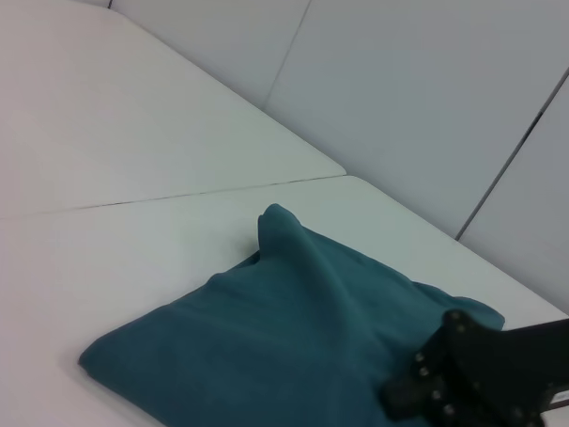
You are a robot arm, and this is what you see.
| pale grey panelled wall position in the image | column 411, row 83 |
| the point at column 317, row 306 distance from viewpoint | 0.451 meters |
